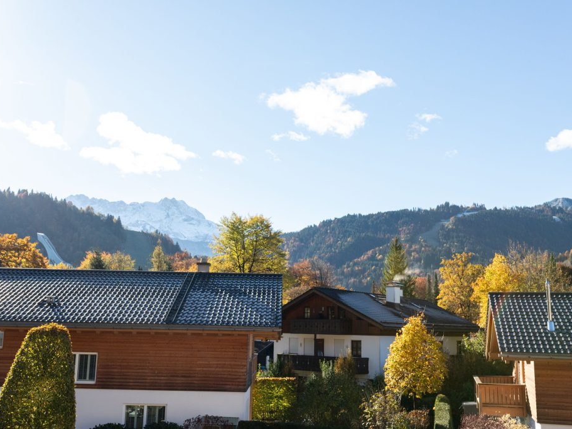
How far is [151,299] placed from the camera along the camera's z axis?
23.1 meters

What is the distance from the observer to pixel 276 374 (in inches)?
1388

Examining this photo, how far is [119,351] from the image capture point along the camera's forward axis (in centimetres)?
2118

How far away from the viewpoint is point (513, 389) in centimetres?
2236

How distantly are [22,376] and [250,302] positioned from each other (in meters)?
9.47

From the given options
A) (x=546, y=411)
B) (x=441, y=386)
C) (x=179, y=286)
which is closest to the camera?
(x=546, y=411)

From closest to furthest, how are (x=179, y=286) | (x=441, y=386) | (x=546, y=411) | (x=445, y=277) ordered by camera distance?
(x=546, y=411) < (x=179, y=286) < (x=441, y=386) < (x=445, y=277)

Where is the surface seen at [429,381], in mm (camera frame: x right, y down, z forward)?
(7467, 8719, 27537)

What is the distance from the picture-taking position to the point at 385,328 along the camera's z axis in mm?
35519

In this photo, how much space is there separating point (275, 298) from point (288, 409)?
6724mm

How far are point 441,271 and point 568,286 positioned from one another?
15.0 meters

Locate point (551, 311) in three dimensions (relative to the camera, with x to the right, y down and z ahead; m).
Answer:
(10.88, 3.99, 21.64)

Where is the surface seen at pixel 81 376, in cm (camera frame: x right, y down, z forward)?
(-813, 645, 2097)

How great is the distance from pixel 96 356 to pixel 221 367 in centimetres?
507

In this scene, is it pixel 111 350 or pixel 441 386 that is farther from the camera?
pixel 441 386

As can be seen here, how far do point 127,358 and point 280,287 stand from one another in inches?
289

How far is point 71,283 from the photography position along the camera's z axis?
2467 centimetres

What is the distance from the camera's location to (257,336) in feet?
76.5

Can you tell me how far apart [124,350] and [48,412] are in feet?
18.0

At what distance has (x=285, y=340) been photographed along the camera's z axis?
41.0 meters

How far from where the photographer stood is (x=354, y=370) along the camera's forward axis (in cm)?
3311

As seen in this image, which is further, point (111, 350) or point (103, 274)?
point (103, 274)
